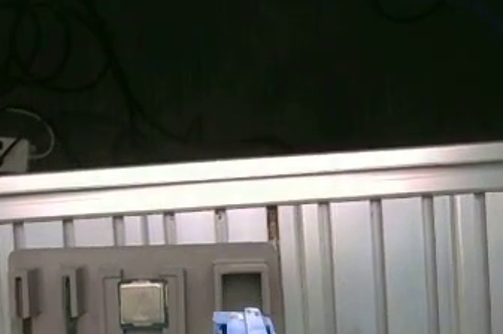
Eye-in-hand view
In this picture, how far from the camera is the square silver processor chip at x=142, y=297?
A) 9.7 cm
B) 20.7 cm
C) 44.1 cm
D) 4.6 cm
C)
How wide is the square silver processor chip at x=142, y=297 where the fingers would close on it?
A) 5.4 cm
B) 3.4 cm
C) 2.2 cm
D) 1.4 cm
B)
